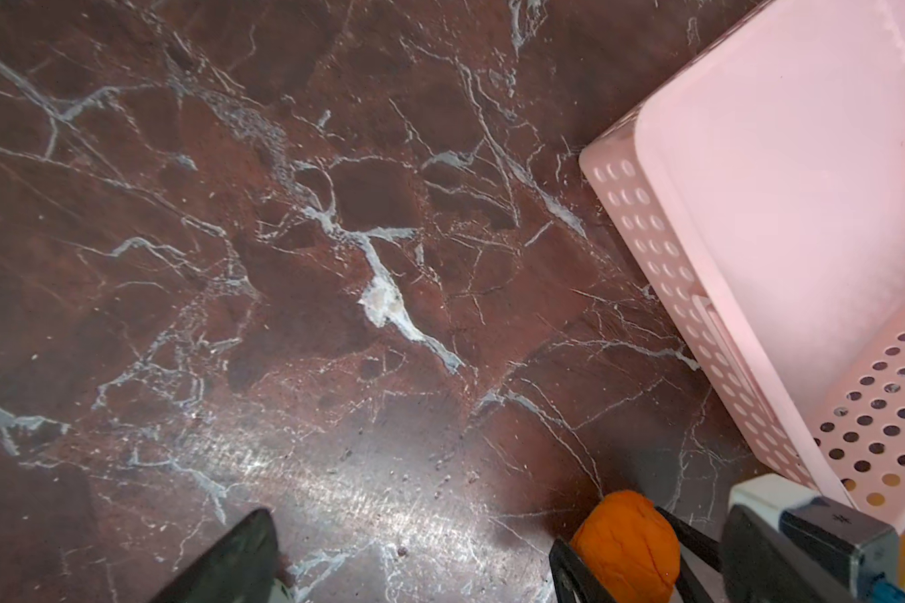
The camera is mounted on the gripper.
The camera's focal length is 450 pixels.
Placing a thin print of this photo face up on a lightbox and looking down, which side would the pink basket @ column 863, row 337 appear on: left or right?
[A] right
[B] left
A
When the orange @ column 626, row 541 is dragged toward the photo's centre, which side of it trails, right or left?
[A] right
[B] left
A
